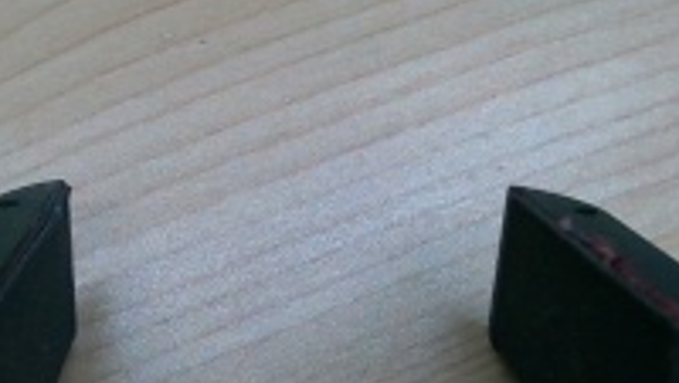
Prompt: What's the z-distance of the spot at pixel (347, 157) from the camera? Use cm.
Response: ~12.8 cm

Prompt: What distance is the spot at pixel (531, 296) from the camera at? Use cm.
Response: ~8.8 cm

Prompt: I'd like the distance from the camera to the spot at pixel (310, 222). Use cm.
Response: ~12.1 cm

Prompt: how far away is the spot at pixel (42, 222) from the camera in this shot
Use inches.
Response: ~3.2 in

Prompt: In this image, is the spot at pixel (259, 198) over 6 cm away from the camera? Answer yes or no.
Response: yes

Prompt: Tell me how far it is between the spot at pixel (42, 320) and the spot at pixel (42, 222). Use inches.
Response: ~0.4 in

